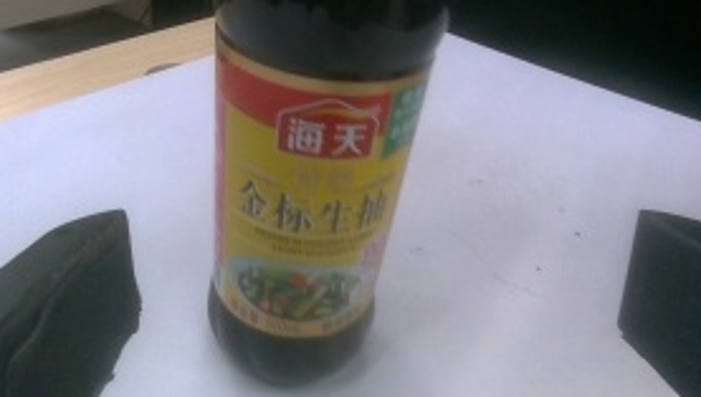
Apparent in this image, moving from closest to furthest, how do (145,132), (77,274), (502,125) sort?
(77,274)
(145,132)
(502,125)

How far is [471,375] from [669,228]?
0.159 m

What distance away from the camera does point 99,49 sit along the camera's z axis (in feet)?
1.504

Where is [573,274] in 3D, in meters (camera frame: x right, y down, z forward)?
(0.115, 0.039, 0.291)

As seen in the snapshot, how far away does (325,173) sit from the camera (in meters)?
0.144

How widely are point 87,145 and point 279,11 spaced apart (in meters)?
0.241

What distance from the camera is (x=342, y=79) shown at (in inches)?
5.06

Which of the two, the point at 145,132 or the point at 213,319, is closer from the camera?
the point at 213,319

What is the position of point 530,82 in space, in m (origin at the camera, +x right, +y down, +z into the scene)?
(0.155, -0.101, 0.484)

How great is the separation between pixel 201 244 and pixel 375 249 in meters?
0.121

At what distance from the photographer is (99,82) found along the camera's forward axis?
0.412m

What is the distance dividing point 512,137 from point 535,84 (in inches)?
4.26

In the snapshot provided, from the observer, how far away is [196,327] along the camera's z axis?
226 millimetres

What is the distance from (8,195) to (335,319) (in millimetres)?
194

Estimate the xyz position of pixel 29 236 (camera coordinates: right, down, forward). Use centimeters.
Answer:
(-15.3, 1.8, 25.2)

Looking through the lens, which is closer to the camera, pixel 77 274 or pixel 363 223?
pixel 77 274

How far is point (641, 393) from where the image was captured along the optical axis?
236mm

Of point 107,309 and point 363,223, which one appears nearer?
point 107,309

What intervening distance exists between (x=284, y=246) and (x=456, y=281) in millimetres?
136

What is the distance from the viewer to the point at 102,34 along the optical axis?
1.704 m

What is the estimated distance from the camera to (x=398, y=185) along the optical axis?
169mm

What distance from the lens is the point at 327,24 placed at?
0.120m

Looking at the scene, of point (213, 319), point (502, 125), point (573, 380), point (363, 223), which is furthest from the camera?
point (502, 125)
